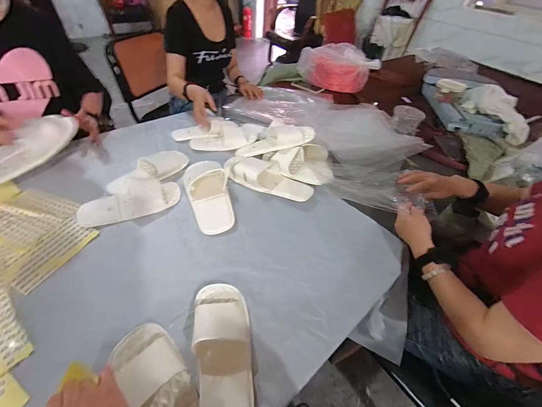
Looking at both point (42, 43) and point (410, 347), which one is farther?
point (42, 43)

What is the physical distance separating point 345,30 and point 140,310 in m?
2.60

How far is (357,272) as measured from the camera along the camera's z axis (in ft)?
1.81

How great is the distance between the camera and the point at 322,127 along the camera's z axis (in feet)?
3.14

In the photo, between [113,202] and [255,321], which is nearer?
[255,321]

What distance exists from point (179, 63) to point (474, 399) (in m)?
1.46

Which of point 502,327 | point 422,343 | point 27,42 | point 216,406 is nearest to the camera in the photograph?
point 216,406

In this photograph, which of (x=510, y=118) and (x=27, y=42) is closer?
(x=27, y=42)

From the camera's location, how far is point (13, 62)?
715mm

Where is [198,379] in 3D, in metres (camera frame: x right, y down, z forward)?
(-0.116, 0.284, 0.401)

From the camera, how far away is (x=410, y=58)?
69.15 inches

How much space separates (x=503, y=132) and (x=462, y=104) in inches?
8.44

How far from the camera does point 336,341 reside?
18.28 inches

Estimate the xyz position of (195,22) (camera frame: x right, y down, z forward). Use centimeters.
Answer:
(-31.7, -75.7, 103.9)

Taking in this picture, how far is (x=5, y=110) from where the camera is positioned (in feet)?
2.46

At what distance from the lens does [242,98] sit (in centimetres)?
120.7

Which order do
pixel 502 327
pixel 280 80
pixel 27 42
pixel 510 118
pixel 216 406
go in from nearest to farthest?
pixel 216 406 < pixel 502 327 < pixel 27 42 < pixel 510 118 < pixel 280 80

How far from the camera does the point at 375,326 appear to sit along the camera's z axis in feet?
2.23

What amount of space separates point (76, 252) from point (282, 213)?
1.603ft

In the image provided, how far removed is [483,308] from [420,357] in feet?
0.83

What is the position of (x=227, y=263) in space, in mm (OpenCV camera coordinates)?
(-100, 137, 569)

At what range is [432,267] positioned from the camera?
1.740ft

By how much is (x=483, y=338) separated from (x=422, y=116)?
839 millimetres
